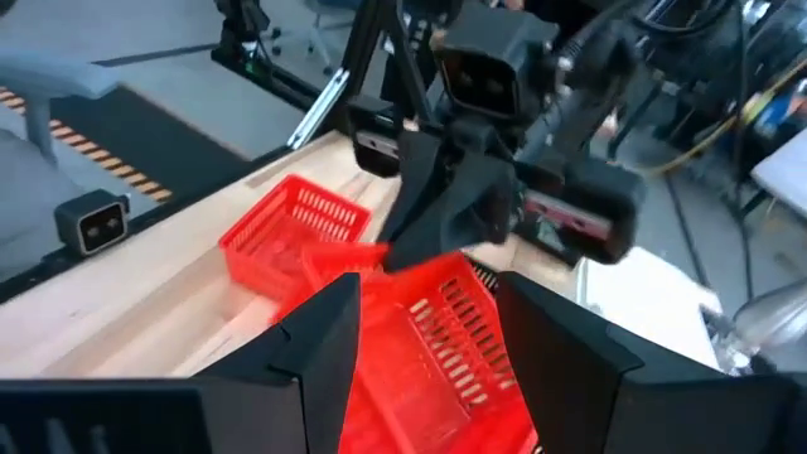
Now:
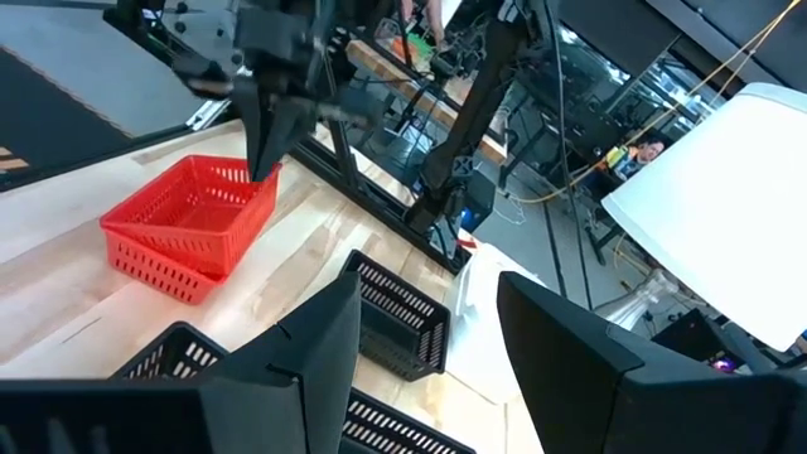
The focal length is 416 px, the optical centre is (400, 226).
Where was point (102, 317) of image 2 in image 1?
[232, 335]
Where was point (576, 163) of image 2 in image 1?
[703, 121]
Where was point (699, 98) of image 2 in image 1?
out of view
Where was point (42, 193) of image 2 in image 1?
[175, 225]
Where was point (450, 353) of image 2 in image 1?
hidden
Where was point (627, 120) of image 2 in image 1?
[768, 60]
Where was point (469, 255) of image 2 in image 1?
hidden
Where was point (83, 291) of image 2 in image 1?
[214, 313]
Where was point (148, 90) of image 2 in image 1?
[256, 113]
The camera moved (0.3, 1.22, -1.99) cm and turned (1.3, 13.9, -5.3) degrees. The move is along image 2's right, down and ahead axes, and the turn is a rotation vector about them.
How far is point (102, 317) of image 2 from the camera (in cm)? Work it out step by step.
Same point in image 1: (232, 335)
Lens distortion: small
Without the rotation = (232, 335) rotated by (-1.3, -13.9, 5.3) degrees = (85, 339)
Shift in y = 339 − 317 = 22 px
Pixels from centre = 339 − 226 = 113 px
Depth = (focal length × move down − pixels from centre × move ahead) ÷ shift = (416 × 1.22 − 113 × (-1.99)) ÷ 22 = (507.52 − (-224.87)) ÷ 22 = 732.39 ÷ 22 = 33.3 cm
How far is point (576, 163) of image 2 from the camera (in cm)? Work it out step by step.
Same point in image 1: (703, 121)
Lens distortion: small
Without the rotation = (703, 121) rotated by (-1.3, -13.9, 5.3) degrees = (575, 164)
Shift in x = 575 − 576 = -1 px, too small to triangulate
Estimated depth ≈ 358.9 cm
